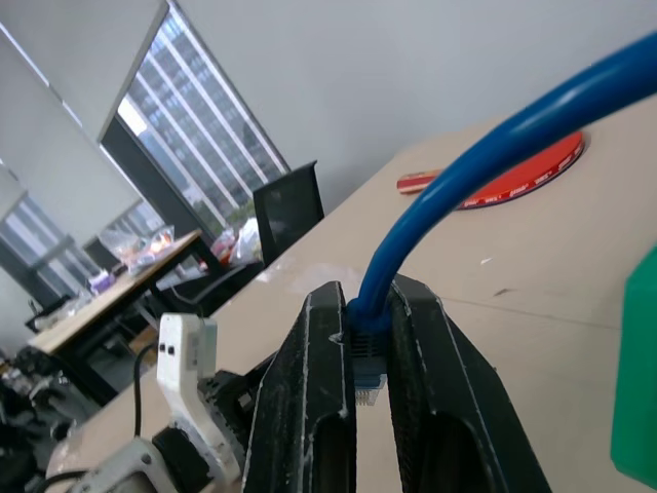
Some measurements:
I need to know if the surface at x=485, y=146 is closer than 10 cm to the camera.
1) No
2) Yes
2
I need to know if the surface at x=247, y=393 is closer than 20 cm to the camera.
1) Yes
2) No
2
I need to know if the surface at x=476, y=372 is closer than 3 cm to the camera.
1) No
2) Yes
1
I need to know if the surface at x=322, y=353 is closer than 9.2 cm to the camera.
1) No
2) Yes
2
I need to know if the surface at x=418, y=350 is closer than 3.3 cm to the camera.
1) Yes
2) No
2
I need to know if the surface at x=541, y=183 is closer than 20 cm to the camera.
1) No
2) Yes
1
